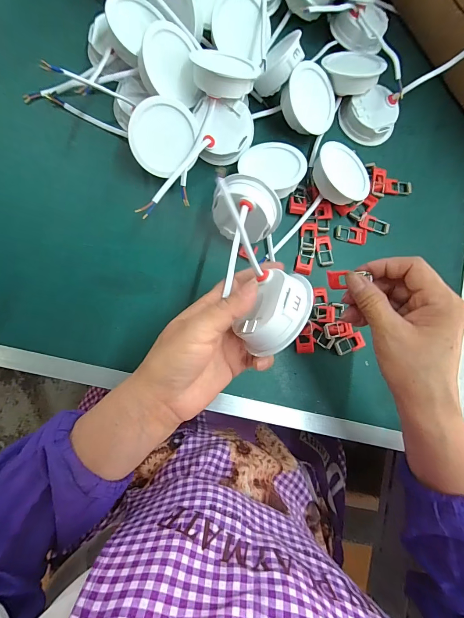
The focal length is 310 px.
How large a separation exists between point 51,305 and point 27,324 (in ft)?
0.091

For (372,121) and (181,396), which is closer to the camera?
(181,396)

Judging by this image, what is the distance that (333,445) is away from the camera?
0.470 m

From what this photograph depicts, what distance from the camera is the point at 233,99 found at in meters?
0.320

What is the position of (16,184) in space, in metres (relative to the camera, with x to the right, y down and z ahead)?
(-0.238, -0.138, 0.342)

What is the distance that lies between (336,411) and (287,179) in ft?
0.844

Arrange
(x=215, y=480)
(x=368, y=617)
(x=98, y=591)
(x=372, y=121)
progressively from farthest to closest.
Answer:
(x=372, y=121) > (x=215, y=480) > (x=368, y=617) > (x=98, y=591)

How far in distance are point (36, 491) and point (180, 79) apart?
0.386 meters

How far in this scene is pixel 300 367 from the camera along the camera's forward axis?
13.50 inches

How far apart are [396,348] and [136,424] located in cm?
19.6

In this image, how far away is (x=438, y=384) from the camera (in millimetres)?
216

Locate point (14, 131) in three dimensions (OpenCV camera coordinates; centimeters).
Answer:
(-24.2, -19.7, 34.4)

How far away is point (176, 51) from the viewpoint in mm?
309

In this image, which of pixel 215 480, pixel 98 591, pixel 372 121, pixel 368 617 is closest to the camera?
pixel 98 591

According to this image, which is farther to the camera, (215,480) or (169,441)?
(169,441)

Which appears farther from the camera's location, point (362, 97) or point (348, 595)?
point (362, 97)

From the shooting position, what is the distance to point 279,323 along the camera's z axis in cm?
21.9

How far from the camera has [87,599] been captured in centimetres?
17.8

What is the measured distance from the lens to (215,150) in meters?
0.335

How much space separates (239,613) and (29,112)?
48.0 cm

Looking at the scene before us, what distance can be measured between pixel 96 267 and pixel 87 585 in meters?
0.264

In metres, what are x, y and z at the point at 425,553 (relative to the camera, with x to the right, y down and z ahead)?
(0.164, 0.207, 0.262)

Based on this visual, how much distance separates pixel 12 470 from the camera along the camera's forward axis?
23.1 centimetres
